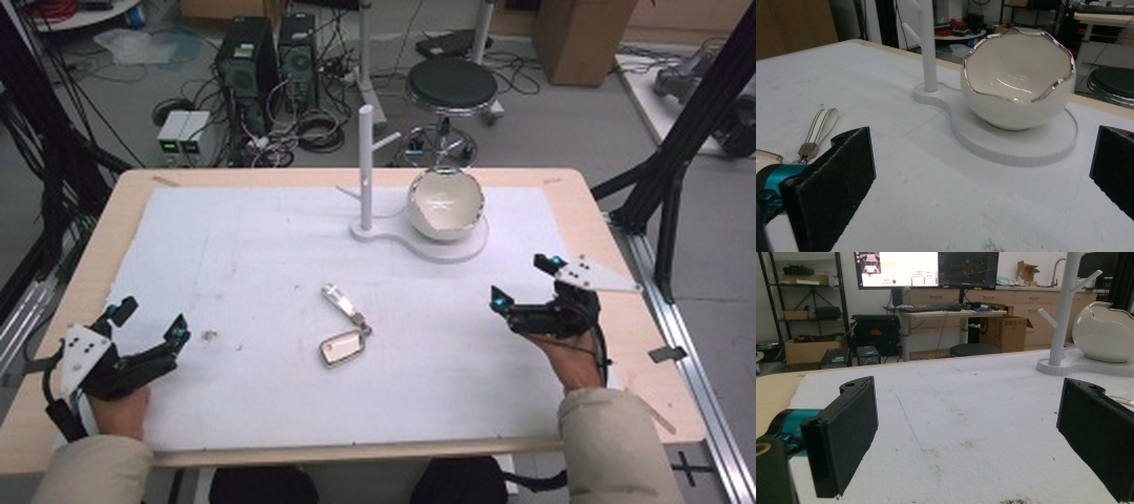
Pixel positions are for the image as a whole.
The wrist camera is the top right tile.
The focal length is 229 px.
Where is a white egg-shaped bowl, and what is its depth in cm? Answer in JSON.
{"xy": [1018, 79], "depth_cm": 32.0}
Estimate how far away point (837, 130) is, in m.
0.301
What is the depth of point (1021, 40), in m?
0.293
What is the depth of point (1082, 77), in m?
1.618
